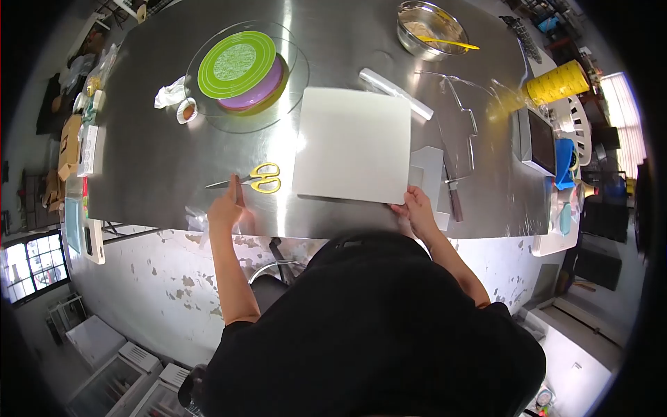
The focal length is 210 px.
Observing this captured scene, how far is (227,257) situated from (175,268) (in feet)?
5.258

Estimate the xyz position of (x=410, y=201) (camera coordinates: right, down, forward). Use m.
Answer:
(0.177, -0.023, 0.427)

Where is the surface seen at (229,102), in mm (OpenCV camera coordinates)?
(-263, -297, 479)

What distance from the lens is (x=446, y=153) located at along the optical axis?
19.04 inches

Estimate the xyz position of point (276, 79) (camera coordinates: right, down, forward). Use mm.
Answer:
(-128, -335, 452)

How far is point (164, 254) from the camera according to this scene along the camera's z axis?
141.7 centimetres

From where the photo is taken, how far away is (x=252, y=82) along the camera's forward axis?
1.238 feet

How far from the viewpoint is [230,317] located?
0.338 metres

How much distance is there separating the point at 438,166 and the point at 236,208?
0.484 metres

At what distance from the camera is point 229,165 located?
1.584 ft

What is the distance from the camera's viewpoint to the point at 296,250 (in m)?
1.325

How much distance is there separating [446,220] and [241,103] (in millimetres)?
619

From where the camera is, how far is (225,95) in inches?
14.87

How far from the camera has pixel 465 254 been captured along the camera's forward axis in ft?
4.616

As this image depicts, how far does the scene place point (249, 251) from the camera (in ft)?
4.451

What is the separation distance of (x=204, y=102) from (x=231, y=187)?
298mm

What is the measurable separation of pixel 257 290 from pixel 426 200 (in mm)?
600
